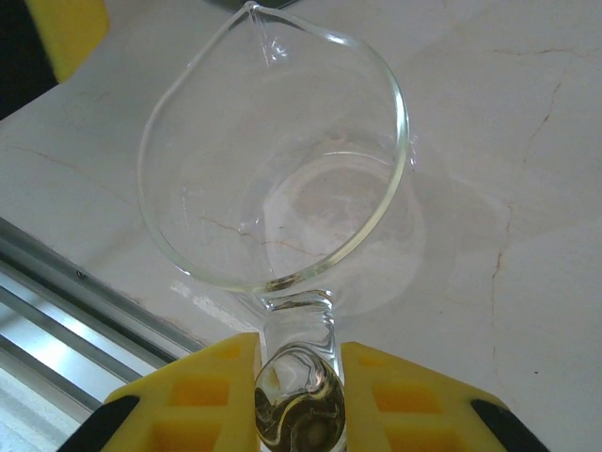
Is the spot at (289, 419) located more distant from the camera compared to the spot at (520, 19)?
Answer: No.
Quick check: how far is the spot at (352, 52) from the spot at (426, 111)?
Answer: 5.4 cm.
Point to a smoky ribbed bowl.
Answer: Smoky ribbed bowl not found.
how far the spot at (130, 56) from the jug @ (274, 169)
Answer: 12.8 cm.
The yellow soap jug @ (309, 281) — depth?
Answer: Not in this picture.
